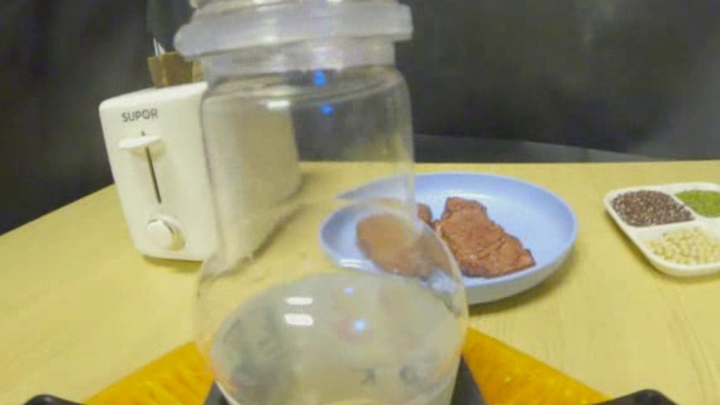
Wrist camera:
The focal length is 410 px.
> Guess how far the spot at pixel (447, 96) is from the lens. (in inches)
The range from the camera to the spot at pixel (447, 96) is 30.1 inches.
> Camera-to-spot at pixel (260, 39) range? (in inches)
From where the picture was taken, the spot at pixel (260, 39) is about 2.8 inches away.
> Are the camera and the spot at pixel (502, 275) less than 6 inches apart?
no
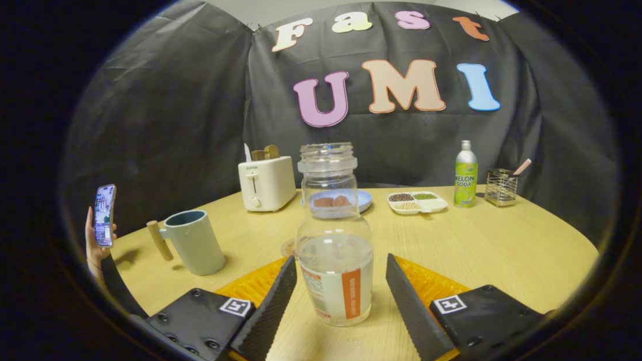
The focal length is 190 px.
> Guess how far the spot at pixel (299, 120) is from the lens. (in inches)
The range from the camera to the spot at pixel (299, 120) is 43.0 inches.
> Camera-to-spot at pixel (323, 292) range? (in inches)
From where the picture was taken, the spot at pixel (323, 292) is about 5.2 inches away.
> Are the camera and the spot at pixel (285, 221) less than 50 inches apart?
yes
